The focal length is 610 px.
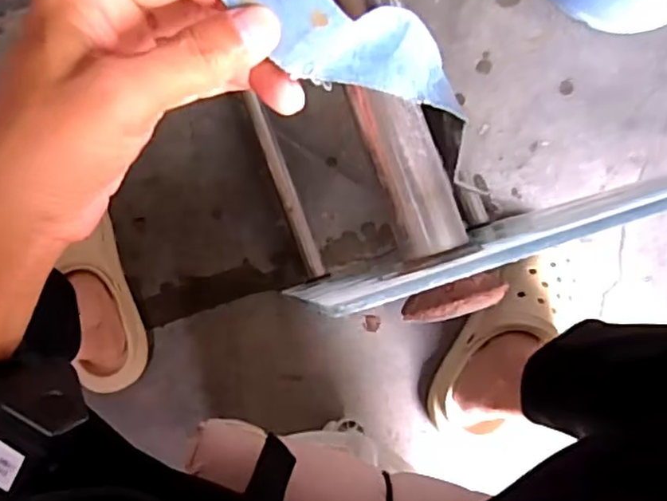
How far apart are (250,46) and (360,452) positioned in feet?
1.747

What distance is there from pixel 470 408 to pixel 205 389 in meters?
0.308

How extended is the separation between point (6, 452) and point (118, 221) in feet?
1.890

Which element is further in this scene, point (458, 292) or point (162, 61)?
point (458, 292)

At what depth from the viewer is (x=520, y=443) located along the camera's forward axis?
28.85 inches

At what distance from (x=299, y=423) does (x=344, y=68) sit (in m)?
0.622

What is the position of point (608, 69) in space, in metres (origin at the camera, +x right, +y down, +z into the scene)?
(0.340, -0.234, 0.856)

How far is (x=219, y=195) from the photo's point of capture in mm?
773

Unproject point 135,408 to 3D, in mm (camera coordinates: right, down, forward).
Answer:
(-250, 195, 741)

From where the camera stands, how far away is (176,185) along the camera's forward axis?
30.30 inches

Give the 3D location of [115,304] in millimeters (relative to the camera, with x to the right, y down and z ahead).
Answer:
(-262, 64, 699)

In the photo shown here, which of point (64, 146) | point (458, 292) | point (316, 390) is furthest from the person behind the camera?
point (316, 390)

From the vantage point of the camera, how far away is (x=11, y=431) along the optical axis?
20.9cm

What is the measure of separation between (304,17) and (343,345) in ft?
2.047

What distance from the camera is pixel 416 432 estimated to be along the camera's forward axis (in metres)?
0.801

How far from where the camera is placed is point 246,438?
536 millimetres

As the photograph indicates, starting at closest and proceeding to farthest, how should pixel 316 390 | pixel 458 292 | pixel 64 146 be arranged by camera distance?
pixel 64 146, pixel 458 292, pixel 316 390

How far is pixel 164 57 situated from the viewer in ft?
0.610

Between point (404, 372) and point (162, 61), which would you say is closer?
point (162, 61)

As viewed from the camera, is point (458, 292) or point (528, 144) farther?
point (528, 144)

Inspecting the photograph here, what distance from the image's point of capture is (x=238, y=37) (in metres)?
0.197

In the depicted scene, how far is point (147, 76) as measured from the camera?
0.183 meters

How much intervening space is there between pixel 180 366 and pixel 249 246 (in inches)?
6.82
